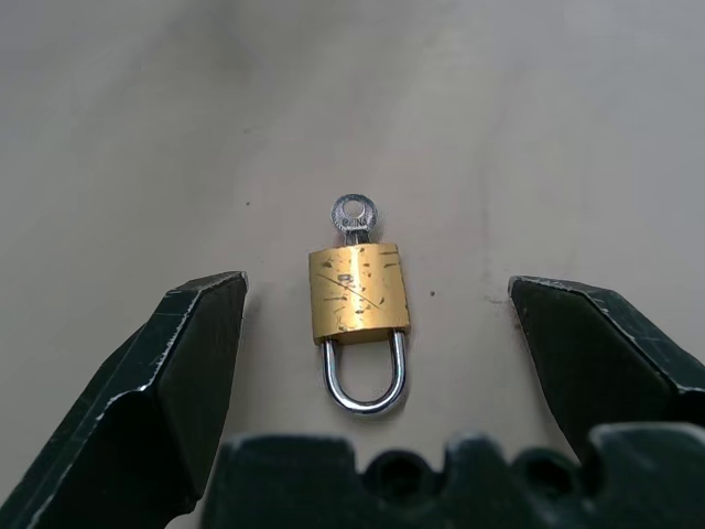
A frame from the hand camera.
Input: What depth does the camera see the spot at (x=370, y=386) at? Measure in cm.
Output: 9.6 cm
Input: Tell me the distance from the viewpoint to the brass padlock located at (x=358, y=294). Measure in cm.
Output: 9.9 cm
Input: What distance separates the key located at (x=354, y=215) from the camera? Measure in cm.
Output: 11.6 cm
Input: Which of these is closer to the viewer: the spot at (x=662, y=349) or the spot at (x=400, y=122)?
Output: The spot at (x=662, y=349)
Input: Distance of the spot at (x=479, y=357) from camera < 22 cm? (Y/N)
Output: Y
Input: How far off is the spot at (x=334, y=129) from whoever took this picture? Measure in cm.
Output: 13.4 cm
